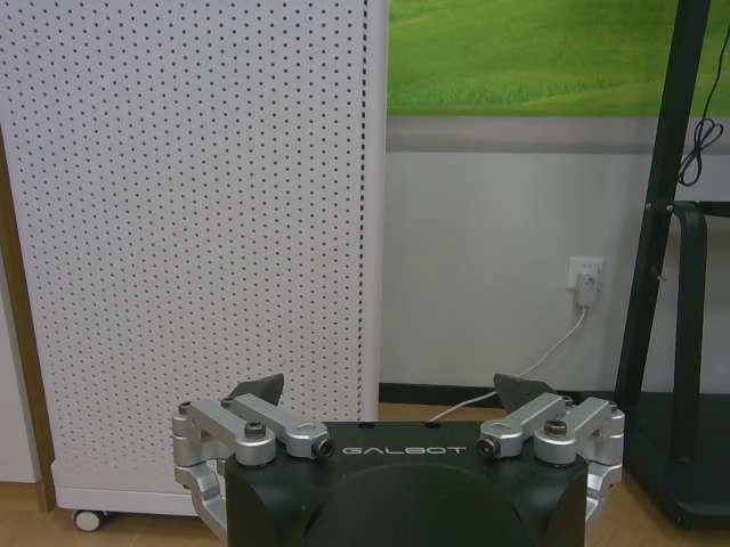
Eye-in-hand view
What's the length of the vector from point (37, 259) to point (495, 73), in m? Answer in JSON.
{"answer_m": 1.004}
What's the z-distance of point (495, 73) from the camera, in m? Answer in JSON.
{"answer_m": 1.059}
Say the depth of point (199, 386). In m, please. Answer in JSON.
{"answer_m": 0.718}
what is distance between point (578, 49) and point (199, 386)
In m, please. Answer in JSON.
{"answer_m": 1.085}
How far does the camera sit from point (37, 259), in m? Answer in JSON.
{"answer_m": 0.683}
